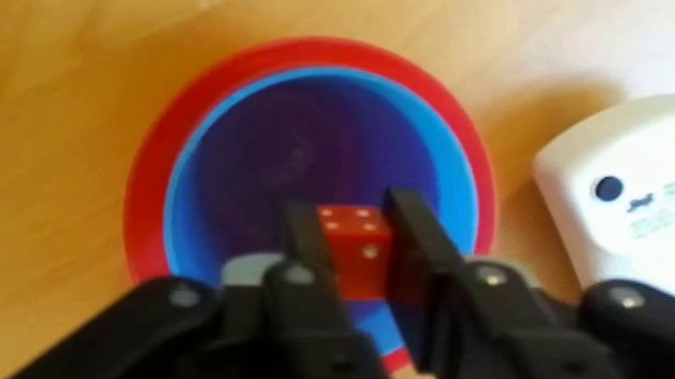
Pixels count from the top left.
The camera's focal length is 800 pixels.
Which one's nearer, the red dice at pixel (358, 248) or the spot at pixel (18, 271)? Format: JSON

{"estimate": "red dice at pixel (358, 248)"}

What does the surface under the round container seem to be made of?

It seems to be made of light-coloured wood.

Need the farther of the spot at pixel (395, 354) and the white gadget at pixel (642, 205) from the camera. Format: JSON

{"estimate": "white gadget at pixel (642, 205)"}

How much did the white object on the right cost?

I can't tell its price.

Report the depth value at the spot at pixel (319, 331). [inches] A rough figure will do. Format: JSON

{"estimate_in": 4}

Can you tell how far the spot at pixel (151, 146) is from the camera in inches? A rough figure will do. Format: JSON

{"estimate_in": 9}

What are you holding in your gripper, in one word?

Die

